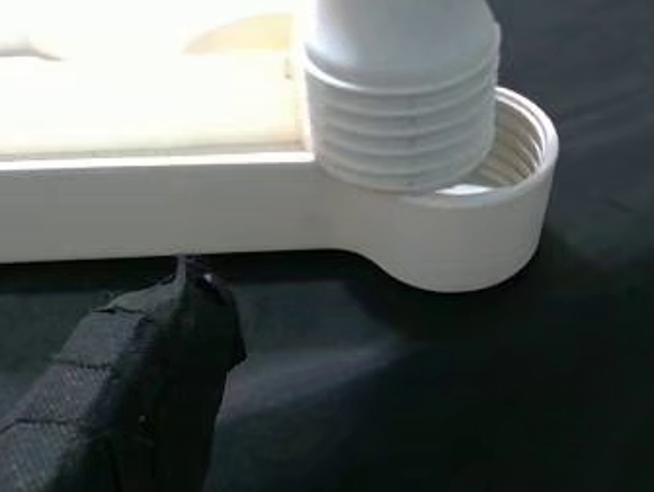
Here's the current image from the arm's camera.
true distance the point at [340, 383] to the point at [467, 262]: 0.046 m
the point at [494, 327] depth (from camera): 0.213 m
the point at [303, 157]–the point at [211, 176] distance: 0.025 m
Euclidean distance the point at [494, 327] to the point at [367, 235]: 0.043 m
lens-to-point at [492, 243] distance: 0.207 m
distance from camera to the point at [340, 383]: 0.208 m
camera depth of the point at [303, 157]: 0.211 m
